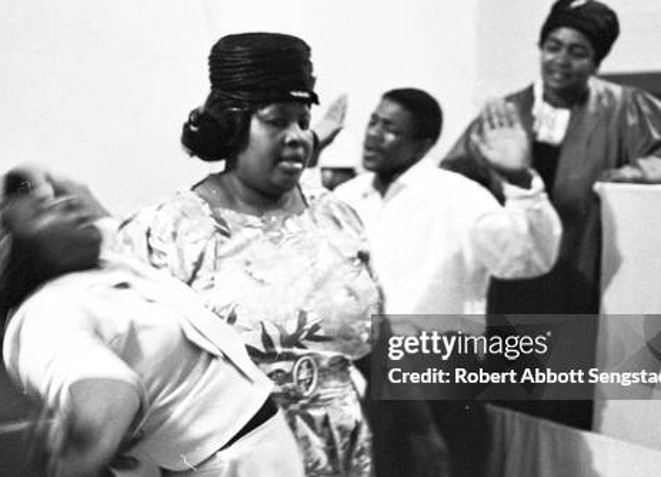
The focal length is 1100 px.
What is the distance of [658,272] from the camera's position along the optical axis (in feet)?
6.87

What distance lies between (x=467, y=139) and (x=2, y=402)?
1.08 metres

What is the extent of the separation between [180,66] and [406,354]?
2.27 ft

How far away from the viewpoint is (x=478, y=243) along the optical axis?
7.34ft

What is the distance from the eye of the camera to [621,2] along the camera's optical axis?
226cm

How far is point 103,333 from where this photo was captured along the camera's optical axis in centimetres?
120

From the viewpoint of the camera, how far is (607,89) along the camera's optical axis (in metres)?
2.28

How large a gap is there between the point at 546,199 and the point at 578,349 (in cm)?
30

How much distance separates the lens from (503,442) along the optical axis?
7.80 ft

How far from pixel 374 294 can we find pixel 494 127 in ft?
2.08

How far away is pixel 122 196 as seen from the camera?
1.89 metres

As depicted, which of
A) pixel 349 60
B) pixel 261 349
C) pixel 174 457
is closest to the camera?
pixel 174 457

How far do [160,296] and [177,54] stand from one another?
27.6 inches

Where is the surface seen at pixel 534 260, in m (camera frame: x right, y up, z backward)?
(0.40, -0.04, -2.18)

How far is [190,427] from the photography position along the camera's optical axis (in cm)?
127

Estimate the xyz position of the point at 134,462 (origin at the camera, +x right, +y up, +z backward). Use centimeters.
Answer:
(-23, -27, -130)

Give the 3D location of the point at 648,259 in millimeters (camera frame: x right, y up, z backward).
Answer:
(608, -40, -2120)

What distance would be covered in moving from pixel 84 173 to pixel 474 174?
85 centimetres

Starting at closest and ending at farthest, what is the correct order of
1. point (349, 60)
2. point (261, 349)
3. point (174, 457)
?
point (174, 457), point (261, 349), point (349, 60)

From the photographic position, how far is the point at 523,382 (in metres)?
2.25

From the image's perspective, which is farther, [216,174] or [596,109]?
[596,109]

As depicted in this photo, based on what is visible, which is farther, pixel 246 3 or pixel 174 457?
pixel 246 3

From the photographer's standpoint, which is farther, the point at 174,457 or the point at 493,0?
the point at 493,0
